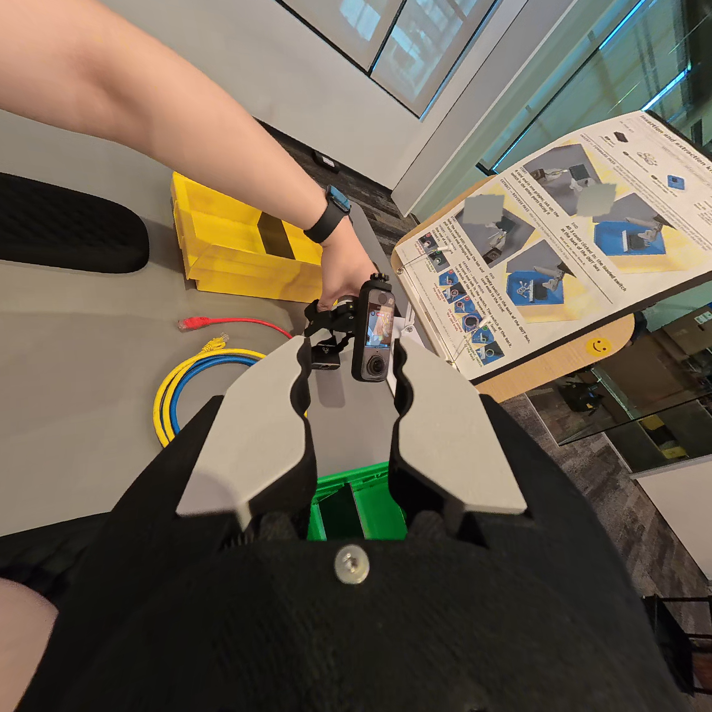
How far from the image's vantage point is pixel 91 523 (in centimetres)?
24.5

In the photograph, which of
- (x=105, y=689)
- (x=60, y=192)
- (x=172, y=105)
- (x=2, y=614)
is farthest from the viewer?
(x=60, y=192)

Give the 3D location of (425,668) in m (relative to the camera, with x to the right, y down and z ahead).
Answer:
(0.009, 0.042, 0.040)

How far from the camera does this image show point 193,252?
409 millimetres

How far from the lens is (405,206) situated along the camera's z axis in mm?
3453

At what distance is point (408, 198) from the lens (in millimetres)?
3425

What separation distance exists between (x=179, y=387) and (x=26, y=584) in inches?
7.38

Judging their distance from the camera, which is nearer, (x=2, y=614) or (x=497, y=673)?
(x=497, y=673)

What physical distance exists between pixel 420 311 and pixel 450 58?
3.49m

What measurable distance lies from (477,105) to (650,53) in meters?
2.41

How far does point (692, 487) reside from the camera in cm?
275.3

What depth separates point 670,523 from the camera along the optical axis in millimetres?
2876

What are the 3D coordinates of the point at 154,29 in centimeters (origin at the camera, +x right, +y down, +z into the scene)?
(-129.0, -209.6, 191.6)

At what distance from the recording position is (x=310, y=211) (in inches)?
13.49

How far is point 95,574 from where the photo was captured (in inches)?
2.07

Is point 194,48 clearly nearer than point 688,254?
No

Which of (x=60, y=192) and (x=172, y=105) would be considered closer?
(x=172, y=105)

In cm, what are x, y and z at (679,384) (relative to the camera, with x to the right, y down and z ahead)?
(396.7, 34.8, 366.6)

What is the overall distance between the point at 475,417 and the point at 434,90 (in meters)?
3.86

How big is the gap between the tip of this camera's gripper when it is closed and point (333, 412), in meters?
0.33

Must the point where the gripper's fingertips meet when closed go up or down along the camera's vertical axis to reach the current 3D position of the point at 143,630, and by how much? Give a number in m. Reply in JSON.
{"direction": "down", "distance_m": 0.046}

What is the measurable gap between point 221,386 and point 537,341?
0.43m

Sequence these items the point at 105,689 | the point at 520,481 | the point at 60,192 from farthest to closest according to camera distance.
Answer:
the point at 60,192 → the point at 520,481 → the point at 105,689

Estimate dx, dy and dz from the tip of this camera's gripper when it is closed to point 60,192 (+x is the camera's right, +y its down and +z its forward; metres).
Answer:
(-0.375, -0.201, 0.235)

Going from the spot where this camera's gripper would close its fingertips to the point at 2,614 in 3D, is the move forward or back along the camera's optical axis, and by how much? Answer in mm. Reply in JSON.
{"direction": "forward", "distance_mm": 52}

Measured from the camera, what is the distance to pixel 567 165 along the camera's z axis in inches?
17.50

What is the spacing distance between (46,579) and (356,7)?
133.25 inches
